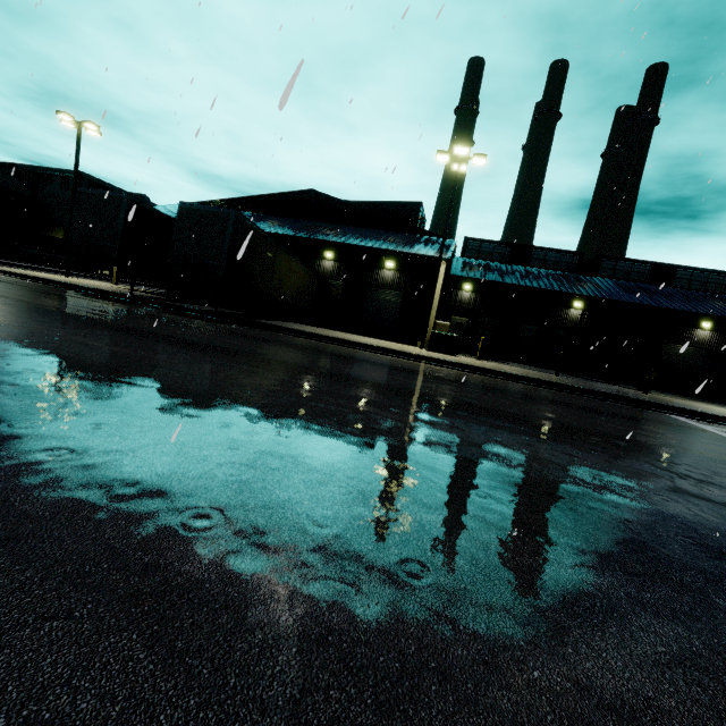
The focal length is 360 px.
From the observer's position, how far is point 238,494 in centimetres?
248

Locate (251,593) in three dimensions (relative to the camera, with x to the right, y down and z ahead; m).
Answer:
(-0.51, 1.06, 1.67)

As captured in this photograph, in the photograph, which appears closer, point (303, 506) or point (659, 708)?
point (659, 708)

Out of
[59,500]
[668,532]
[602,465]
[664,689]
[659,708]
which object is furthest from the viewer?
[602,465]

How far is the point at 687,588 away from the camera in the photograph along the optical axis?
237 cm

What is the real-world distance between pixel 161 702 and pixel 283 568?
2.40 ft

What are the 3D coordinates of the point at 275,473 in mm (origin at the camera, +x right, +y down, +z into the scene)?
(-696, 876, 2875)

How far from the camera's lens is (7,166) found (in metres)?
61.4

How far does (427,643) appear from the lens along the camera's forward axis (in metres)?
1.58

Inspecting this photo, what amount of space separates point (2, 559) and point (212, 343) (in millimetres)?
8029

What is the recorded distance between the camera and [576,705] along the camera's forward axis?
143 cm

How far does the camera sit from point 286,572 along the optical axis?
72.6 inches

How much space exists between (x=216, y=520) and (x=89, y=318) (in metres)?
9.89

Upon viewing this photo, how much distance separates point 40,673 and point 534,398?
10.7 m

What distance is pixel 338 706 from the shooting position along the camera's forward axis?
1263 mm

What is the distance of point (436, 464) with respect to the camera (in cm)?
373

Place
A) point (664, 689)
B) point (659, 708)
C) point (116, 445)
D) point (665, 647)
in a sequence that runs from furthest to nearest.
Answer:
point (116, 445)
point (665, 647)
point (664, 689)
point (659, 708)

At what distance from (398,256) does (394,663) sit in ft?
93.7

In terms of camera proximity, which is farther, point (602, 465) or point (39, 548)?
point (602, 465)

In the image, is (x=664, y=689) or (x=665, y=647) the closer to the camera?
(x=664, y=689)

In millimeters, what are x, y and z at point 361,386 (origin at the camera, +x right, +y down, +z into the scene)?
(-34, 460, 7184)

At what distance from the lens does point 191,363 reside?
6.33 metres

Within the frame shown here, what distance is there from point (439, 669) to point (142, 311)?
15651mm
